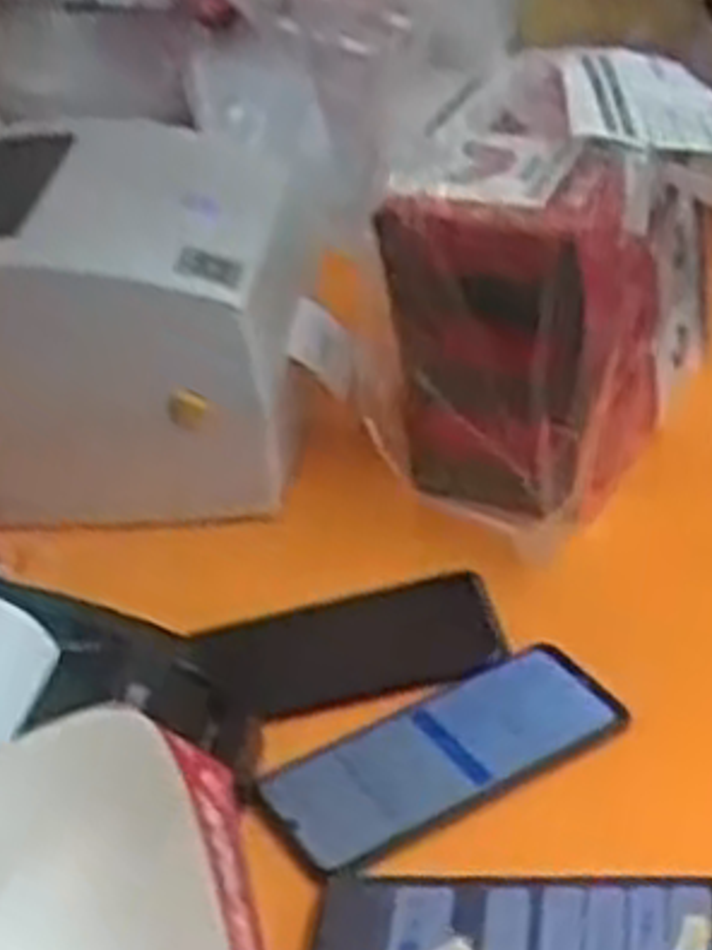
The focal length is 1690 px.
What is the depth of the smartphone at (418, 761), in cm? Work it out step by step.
Edges: (281, 837), (595, 681)
Physical size across the line of sight ≈ 16.0 cm
Size in pixels = √((595 − 281)² + (837 − 681)²) = 351 px
Distance from the camera = focal length × physical size ÷ size in pixels = 1690 × 16.0 ÷ 351 = 77.0 cm
